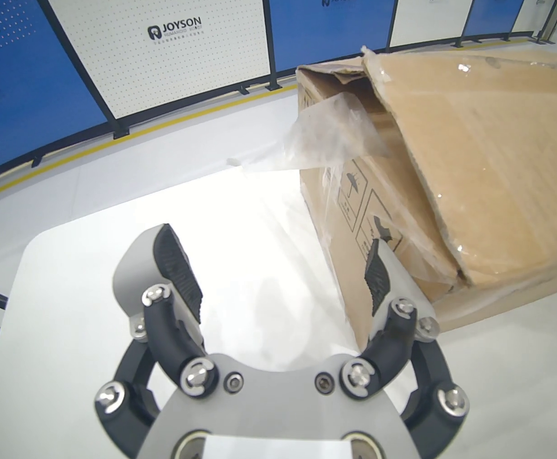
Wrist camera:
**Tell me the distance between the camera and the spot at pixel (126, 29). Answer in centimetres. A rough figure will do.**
139 cm

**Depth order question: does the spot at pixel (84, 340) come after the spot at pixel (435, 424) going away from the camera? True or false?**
true

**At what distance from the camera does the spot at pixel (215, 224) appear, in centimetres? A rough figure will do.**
31 cm

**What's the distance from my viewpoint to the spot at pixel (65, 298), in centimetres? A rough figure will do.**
26 cm

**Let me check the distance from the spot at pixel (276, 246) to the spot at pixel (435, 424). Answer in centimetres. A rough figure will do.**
23 cm

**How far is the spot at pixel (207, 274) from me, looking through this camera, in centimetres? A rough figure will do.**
26 cm

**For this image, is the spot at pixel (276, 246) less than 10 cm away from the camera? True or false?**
false

